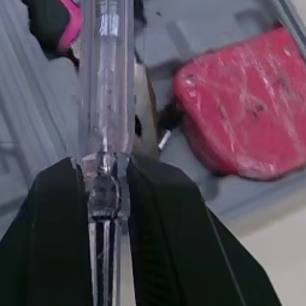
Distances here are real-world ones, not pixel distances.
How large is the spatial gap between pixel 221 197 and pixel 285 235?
4.3cm

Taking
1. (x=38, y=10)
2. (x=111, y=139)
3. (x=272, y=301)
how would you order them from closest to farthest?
(x=272, y=301), (x=111, y=139), (x=38, y=10)

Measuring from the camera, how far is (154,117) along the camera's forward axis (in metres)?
0.188

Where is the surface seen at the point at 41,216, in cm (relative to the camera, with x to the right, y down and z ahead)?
(-1.7, 1.0, 7.1)

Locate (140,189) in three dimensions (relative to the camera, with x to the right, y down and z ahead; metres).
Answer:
(-0.002, 0.006, 0.084)

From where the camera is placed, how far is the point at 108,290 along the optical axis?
0.094m

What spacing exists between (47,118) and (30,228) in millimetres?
108

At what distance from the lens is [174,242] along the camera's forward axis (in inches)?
2.68

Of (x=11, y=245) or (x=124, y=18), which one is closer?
(x=11, y=245)

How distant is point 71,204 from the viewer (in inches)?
2.95

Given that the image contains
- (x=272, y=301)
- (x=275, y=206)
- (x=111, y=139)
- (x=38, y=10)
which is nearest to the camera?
(x=272, y=301)

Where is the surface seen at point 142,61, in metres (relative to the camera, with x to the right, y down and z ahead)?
(-0.005, -0.038, 0.197)

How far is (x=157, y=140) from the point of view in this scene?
0.187 meters

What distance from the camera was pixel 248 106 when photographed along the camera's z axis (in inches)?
7.72

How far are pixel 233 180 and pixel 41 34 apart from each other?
95mm

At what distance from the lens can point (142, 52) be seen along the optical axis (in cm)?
19.8

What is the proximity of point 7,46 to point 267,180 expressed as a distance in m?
0.114

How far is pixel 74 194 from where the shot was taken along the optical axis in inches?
3.06

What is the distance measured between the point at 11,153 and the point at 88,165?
82mm

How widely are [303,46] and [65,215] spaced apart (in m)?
0.169

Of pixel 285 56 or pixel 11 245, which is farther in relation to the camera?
pixel 285 56

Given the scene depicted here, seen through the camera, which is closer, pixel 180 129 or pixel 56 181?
pixel 56 181

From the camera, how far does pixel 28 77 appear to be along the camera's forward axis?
175 millimetres
